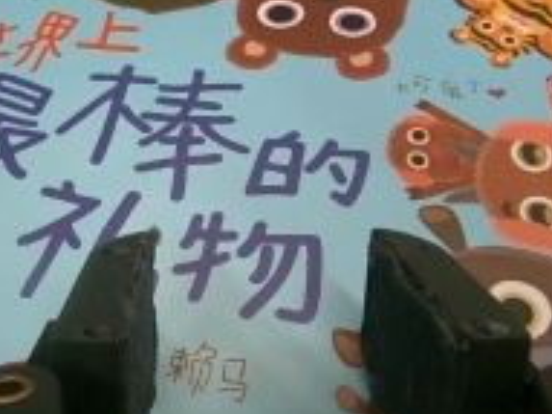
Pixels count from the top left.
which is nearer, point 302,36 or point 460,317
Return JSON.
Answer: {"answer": "point 460,317"}
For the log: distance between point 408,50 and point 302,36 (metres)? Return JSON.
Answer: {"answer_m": 0.026}
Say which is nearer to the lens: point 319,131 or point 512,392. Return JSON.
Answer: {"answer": "point 512,392"}
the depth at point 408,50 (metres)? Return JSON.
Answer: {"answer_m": 0.156}
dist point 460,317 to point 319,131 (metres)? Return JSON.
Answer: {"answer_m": 0.076}
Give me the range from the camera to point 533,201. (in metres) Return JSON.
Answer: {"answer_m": 0.130}
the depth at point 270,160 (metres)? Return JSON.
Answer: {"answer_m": 0.136}
